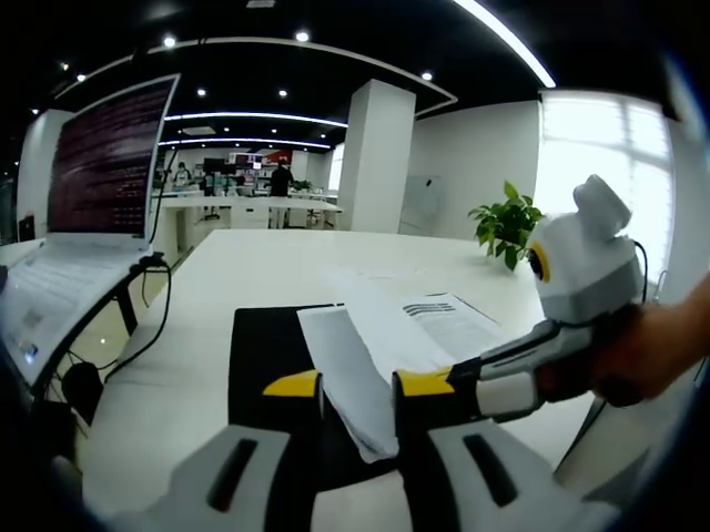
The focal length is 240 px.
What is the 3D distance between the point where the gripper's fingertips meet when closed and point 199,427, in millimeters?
191

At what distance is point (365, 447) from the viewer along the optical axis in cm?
17.0

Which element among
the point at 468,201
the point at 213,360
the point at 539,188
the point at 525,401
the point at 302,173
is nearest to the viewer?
the point at 525,401

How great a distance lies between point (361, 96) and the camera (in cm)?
263.1

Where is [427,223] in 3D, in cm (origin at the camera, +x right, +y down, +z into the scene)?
(108.8, -66.3, 347.6)

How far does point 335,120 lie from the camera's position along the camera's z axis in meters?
4.409

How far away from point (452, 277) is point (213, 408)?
68.9 centimetres

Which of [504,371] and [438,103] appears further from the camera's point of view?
[438,103]

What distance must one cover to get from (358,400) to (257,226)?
2247 mm

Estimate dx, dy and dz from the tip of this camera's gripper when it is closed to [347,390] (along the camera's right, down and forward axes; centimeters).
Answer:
(-1.5, 8.5, 12.5)

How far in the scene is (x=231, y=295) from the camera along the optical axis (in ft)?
1.349

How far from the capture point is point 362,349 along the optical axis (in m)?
0.316

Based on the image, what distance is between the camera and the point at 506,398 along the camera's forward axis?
8.3cm

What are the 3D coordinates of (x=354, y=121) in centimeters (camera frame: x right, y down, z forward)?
(-4.3, -202.3, 282.0)

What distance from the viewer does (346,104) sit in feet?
12.769

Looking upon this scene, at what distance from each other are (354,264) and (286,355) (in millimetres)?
431

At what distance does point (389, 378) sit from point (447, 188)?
3358 millimetres

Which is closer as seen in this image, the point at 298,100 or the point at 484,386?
the point at 484,386

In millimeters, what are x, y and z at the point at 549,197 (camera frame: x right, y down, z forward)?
(2043, -725, 1778)

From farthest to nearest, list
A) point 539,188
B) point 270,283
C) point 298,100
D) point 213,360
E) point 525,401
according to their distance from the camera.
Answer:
point 298,100 > point 539,188 > point 270,283 > point 213,360 > point 525,401

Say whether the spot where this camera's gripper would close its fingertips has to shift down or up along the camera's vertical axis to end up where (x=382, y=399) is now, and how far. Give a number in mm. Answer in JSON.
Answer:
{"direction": "down", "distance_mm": 92}

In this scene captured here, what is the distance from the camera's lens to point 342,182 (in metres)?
3.160

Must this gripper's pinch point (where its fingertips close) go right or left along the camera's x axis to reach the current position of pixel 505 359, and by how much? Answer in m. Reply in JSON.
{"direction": "right", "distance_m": 0.081}

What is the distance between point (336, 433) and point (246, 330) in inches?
8.29

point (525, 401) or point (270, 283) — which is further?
point (270, 283)

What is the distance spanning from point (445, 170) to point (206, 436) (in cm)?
368.5

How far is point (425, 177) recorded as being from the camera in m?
3.339
